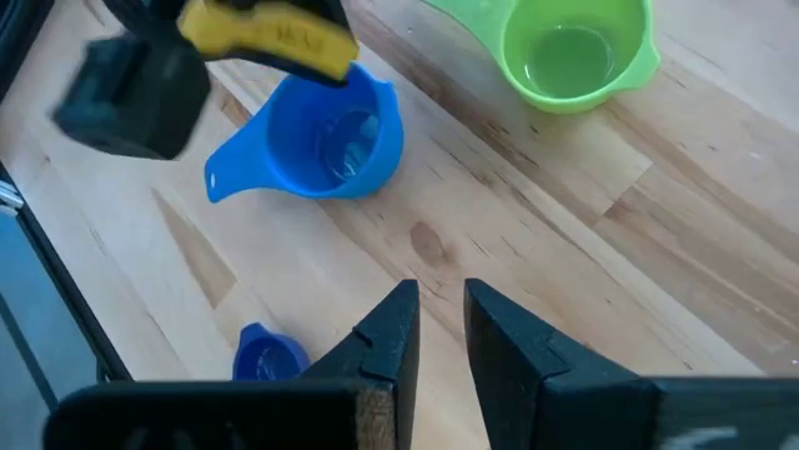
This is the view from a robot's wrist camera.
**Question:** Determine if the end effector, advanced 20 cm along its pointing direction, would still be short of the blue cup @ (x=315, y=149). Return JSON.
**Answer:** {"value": false}

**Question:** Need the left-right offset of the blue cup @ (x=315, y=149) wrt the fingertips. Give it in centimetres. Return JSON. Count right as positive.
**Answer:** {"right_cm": -7.0}

